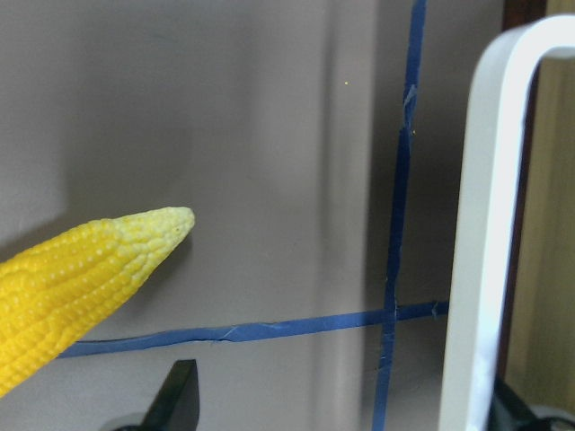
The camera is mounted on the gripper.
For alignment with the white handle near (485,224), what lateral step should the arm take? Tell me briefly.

Close to 4.7 centimeters right.

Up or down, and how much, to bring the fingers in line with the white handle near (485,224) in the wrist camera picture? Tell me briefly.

Around 5.9 centimeters up, I think.

